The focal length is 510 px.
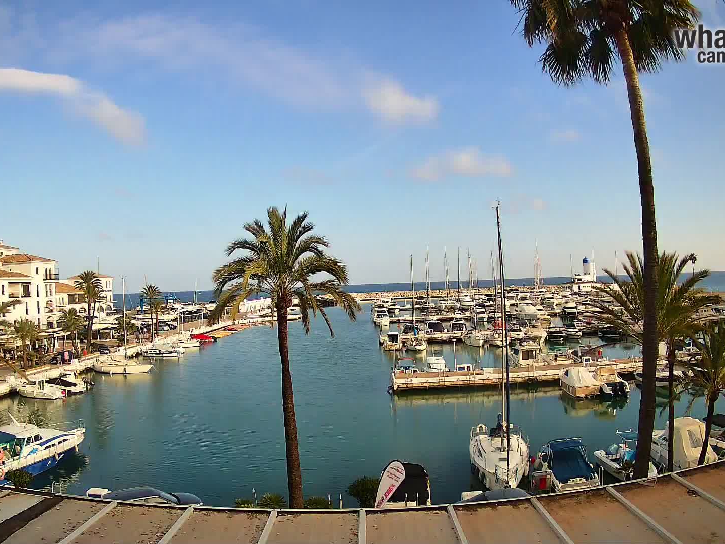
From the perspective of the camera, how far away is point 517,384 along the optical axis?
1682 inches

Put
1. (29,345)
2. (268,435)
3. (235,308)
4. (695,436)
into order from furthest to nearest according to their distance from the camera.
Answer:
(29,345), (268,435), (695,436), (235,308)

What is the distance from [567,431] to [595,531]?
80.6 feet

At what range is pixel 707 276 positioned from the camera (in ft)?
49.2

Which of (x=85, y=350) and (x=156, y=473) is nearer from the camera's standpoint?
(x=156, y=473)

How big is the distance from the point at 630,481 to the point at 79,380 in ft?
144

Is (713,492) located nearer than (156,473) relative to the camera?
Yes

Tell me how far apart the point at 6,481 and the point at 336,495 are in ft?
45.0

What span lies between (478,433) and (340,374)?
24309mm

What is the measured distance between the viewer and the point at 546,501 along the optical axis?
28.7ft

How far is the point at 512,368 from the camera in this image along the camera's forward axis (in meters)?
45.3

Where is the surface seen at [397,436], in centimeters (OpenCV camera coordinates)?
(194, 934, 2906)

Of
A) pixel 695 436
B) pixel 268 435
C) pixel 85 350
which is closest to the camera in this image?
pixel 695 436

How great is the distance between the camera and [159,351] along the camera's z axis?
5838 centimetres

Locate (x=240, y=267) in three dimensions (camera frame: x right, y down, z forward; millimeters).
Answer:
(-3567, -119, 14576)

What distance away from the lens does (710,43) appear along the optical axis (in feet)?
36.9

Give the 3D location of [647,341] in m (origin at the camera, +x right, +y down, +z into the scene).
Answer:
(6.02, 1.48, 11.33)

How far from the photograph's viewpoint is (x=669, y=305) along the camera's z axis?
48.8 feet

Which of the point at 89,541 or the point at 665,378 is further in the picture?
the point at 665,378

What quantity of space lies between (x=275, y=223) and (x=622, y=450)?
18.2m

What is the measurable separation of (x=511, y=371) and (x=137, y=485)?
32.0m

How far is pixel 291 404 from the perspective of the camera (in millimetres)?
14975

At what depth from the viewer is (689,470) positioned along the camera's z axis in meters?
9.71
